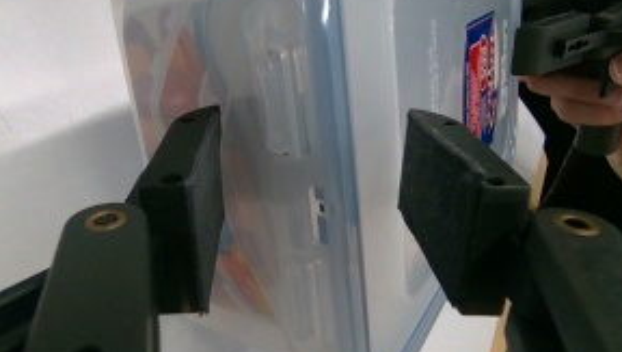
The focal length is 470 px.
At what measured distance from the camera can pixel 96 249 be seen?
0.223ft

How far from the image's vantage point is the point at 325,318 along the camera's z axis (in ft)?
0.415

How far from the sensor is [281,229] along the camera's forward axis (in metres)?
0.124

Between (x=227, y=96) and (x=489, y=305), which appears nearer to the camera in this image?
(x=489, y=305)

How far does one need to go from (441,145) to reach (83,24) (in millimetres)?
144

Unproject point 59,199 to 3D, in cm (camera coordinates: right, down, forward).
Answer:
(-7.7, 0.7, 13.8)

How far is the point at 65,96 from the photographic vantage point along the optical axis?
0.504 feet

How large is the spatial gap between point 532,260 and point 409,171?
0.045 meters

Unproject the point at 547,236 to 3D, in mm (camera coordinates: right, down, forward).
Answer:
(35, 9, 73)

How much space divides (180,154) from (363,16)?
0.172ft

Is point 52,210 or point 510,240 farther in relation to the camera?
point 52,210

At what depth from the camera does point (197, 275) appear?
0.086 m

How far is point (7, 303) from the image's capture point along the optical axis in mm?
67

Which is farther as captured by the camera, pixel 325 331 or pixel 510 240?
pixel 325 331

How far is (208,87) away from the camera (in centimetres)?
12.6

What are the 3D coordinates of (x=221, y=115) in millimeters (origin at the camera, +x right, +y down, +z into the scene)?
(-24, -16, 123)

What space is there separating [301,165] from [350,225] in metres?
0.019

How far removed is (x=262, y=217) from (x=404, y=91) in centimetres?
6.0

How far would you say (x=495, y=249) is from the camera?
0.085 metres

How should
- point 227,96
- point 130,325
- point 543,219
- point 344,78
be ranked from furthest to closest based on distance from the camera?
point 227,96 → point 344,78 → point 543,219 → point 130,325

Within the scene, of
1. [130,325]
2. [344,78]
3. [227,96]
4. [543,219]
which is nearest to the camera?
[130,325]

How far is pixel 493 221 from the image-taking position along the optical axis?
8.3cm

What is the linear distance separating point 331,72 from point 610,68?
9.16 inches
